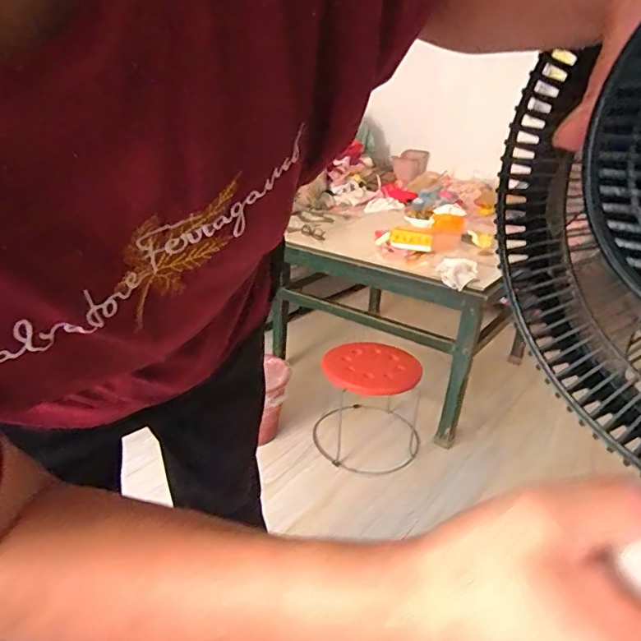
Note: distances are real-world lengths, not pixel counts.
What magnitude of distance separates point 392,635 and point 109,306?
178 mm

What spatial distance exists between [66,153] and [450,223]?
76.95 inches

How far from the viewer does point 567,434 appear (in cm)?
202.9

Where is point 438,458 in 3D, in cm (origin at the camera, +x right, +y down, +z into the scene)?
(42.9, 50.1, 174.1)

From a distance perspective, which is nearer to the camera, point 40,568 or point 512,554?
point 512,554

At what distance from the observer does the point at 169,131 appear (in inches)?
7.48

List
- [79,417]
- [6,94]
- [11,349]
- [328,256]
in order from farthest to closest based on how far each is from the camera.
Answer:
[328,256]
[79,417]
[11,349]
[6,94]

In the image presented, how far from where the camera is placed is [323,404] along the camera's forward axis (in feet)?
5.783

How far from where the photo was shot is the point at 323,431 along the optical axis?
165.6 centimetres

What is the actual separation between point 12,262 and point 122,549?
132 mm

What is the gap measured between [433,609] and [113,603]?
13.3 centimetres

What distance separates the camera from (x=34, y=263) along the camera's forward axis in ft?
0.588

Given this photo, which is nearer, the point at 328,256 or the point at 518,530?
the point at 518,530

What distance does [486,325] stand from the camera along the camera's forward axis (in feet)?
5.101

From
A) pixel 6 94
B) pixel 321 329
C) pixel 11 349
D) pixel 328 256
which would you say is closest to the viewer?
pixel 6 94

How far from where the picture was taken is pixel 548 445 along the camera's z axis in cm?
205.4

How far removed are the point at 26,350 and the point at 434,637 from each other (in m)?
0.192

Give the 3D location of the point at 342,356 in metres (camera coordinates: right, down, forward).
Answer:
(0.071, 0.117, 1.565)

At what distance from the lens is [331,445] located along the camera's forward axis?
1.614m

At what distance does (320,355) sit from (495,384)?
2.936 ft

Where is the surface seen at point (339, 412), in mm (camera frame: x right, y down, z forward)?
(69, 332, 1715)

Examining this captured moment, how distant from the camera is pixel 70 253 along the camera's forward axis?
18.9cm

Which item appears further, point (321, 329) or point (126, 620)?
point (321, 329)
